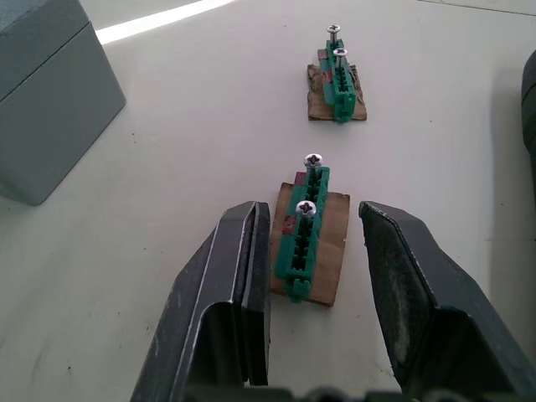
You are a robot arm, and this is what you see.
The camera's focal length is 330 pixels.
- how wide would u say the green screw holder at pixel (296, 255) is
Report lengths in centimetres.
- The green screw holder at pixel (296, 255): about 1.2 centimetres.
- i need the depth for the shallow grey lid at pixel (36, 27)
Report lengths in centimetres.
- The shallow grey lid at pixel (36, 27) sits about 10.9 centimetres away.
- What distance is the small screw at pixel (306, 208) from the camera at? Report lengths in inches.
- The small screw at pixel (306, 208) sits about 4.2 inches away.
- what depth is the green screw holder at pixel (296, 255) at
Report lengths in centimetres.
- Approximately 10.2 centimetres.
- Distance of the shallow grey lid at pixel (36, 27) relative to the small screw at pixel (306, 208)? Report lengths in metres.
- That's roughly 0.109 metres.
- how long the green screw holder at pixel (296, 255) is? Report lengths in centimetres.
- Somewhere around 4.4 centimetres.
